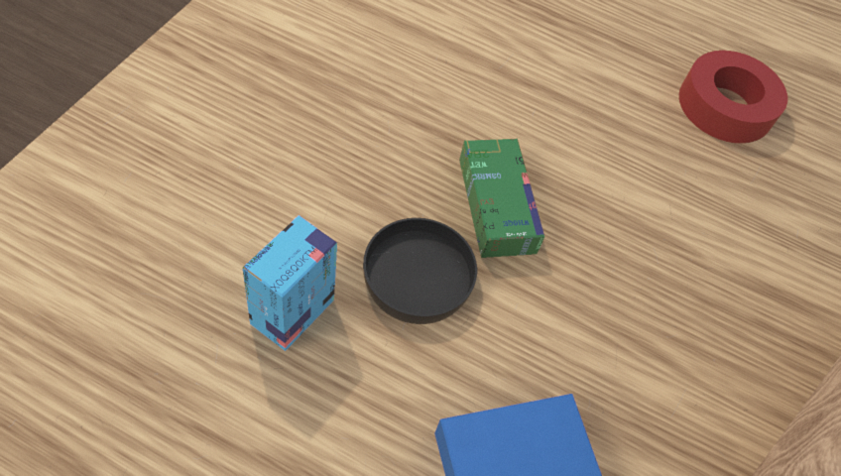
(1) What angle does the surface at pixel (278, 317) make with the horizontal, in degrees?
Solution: 90°
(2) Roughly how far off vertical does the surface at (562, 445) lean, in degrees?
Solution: 90°
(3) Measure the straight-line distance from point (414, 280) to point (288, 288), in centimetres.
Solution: 8.5 centimetres
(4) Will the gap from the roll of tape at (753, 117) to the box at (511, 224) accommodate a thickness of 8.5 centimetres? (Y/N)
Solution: Y
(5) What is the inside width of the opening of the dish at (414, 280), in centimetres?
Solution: 5.4 centimetres
